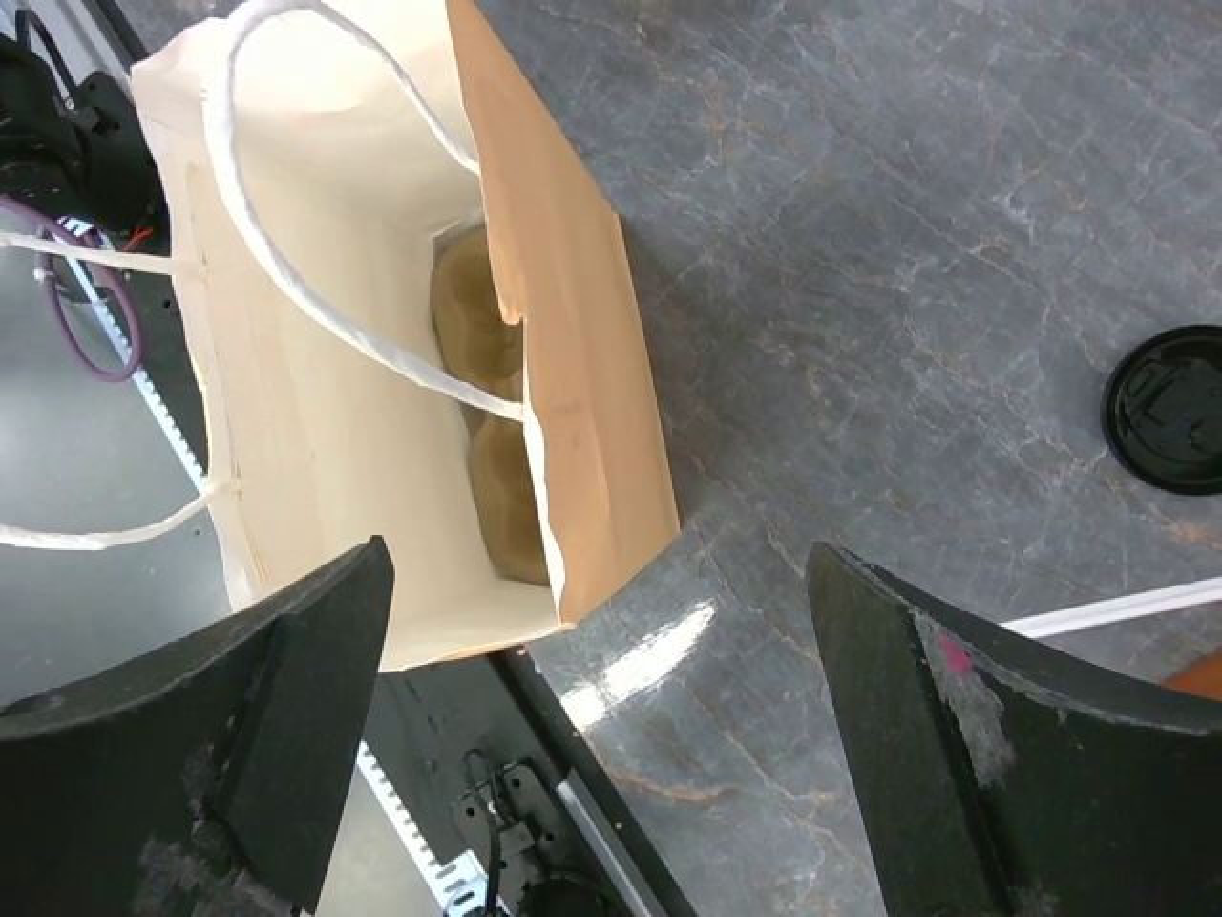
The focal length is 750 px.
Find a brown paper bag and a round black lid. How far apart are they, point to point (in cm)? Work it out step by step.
Brown paper bag: at (340, 453), depth: about 31.4 cm
Round black lid: at (1165, 390), depth: about 40.5 cm
Gap across the image: about 42.0 cm
Depth gap = 40.5 - 31.4 = 9.1 cm
Distance = sqrt(gap across the image^2 + depth gap^2) = sqrt(42.0^2 + 9.1^2) = 43.0 cm
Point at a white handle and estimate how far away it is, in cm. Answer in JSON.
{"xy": [243, 209], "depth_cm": 14.5}
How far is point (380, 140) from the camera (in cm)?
32.3
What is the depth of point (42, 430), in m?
0.592
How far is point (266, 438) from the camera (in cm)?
27.2
